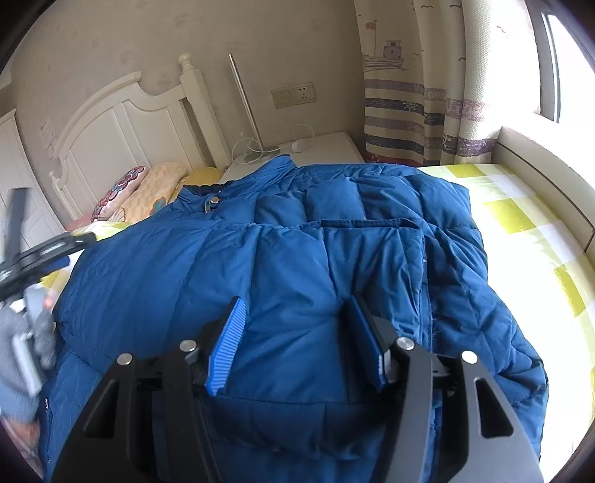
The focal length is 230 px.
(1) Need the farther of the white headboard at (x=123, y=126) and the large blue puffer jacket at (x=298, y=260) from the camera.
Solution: The white headboard
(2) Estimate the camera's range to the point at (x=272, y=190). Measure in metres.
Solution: 0.253 m
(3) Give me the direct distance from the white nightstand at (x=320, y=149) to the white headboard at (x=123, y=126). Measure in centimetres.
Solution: 93.9 cm
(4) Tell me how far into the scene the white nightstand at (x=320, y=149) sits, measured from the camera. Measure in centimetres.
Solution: 74.0 cm
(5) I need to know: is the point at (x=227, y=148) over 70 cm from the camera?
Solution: Yes
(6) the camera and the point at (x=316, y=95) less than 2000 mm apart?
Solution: Yes
